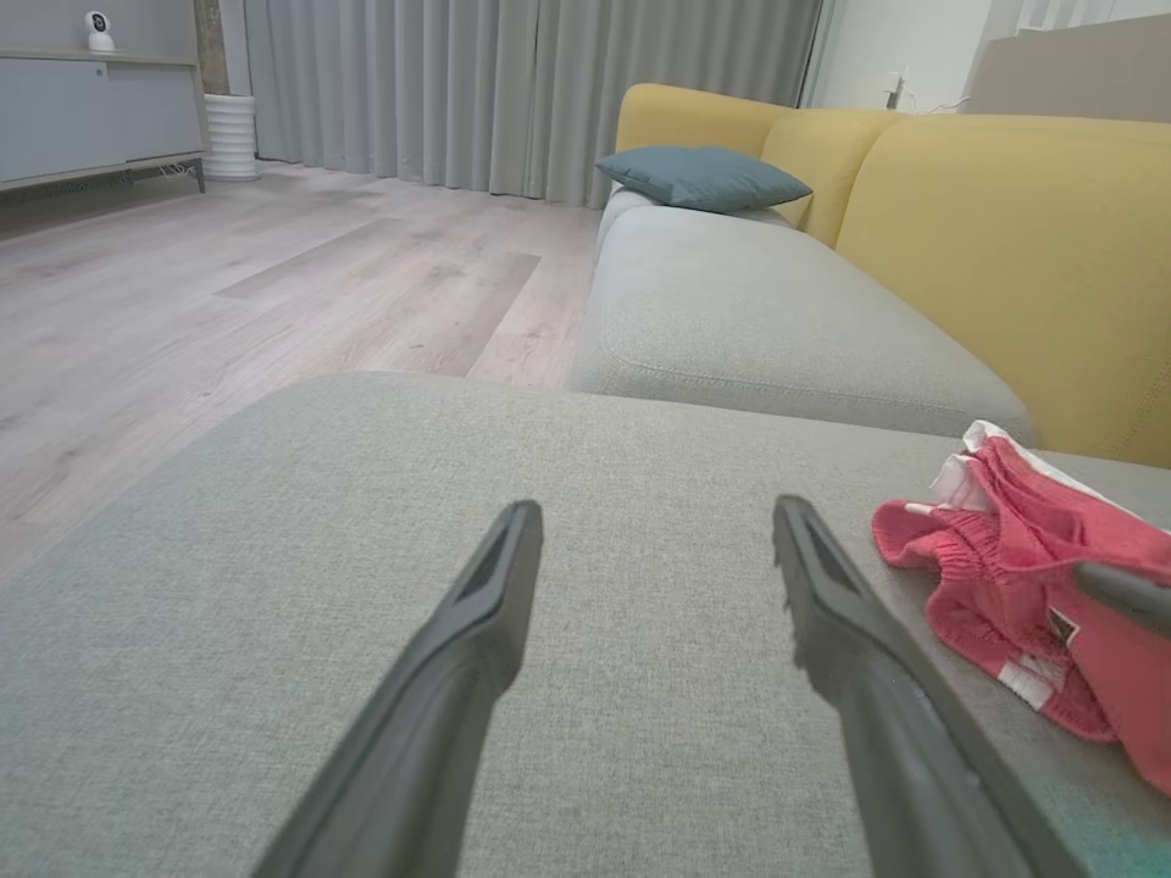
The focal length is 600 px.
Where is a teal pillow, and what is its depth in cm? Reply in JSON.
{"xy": [705, 178], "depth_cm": 160.6}
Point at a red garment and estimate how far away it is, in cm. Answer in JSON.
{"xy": [1100, 674], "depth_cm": 22.3}
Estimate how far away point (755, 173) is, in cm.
168.8
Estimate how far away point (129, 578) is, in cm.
25.9
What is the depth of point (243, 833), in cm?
17.6
